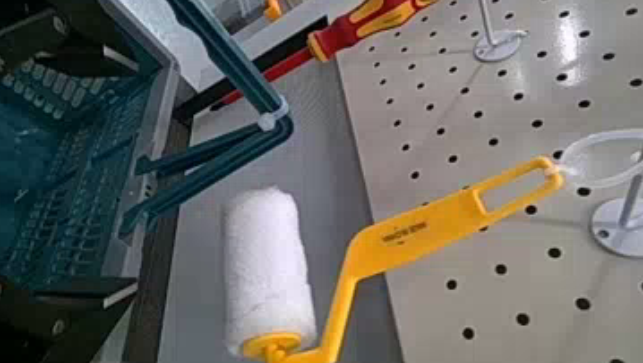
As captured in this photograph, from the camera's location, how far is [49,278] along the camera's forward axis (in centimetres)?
24.1

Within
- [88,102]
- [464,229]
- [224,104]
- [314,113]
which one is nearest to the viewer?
[464,229]

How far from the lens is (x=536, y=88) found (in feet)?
0.91

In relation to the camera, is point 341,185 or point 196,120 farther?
point 196,120

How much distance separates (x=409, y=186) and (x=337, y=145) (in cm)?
13.0

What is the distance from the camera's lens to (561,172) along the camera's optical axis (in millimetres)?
148

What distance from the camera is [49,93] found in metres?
0.34

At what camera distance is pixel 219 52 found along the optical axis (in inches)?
6.66

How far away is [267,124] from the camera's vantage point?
197 mm

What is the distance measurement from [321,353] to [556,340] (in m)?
0.12

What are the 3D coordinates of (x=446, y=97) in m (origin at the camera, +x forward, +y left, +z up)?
(0.314, -0.100, 0.068)

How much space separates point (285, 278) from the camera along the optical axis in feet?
0.58

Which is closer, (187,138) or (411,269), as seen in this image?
(411,269)

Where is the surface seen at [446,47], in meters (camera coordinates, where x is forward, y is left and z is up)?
(0.344, -0.111, 0.119)

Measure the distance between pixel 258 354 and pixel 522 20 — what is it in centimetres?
31.7

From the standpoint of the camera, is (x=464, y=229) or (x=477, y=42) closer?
(x=464, y=229)

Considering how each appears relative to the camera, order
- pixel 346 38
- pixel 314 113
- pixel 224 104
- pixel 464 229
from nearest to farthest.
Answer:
1. pixel 464 229
2. pixel 346 38
3. pixel 314 113
4. pixel 224 104

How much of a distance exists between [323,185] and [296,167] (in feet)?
0.16

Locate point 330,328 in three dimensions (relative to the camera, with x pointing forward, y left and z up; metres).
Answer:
(0.166, -0.004, -0.063)

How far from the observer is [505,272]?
0.22 metres

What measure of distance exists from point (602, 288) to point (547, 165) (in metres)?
0.09

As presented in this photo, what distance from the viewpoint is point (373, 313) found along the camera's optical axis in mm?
288

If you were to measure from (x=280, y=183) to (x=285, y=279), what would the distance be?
0.24 meters
